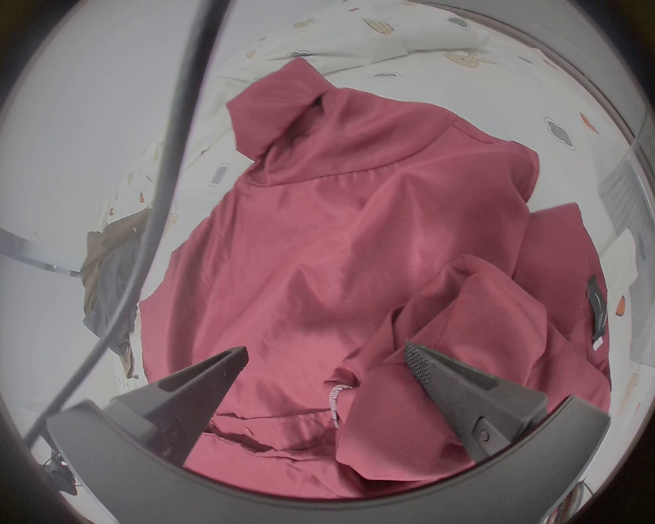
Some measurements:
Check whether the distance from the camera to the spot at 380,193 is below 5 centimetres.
No
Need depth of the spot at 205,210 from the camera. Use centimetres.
About 23 centimetres.
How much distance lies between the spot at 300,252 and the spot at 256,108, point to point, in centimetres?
My estimate is 13 centimetres.
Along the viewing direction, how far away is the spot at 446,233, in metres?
It's 0.08 metres away.
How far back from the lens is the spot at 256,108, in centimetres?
The depth is 12 centimetres.
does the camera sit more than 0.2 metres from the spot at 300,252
No
